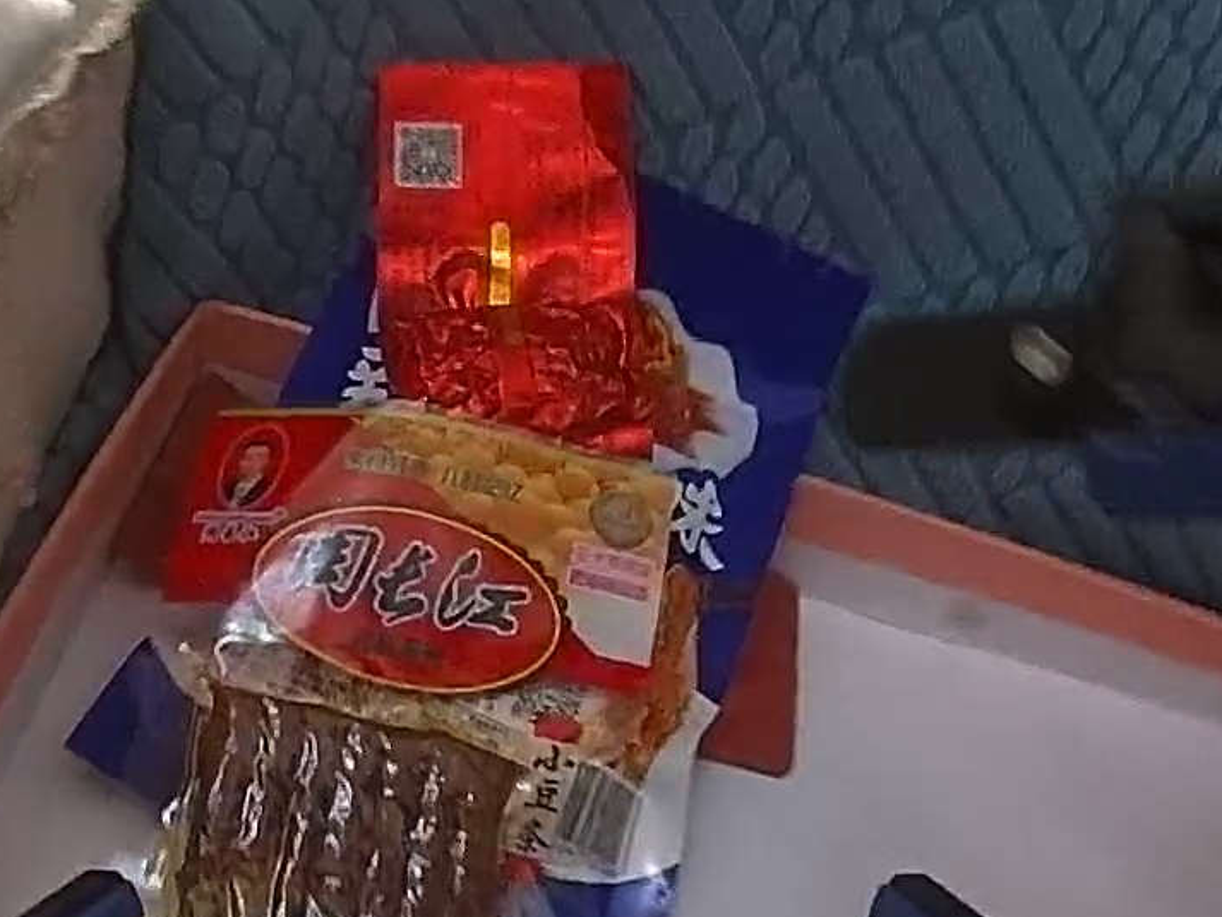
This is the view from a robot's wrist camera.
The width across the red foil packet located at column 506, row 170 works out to 2.1 inches.
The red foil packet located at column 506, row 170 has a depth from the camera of 10.3 inches.
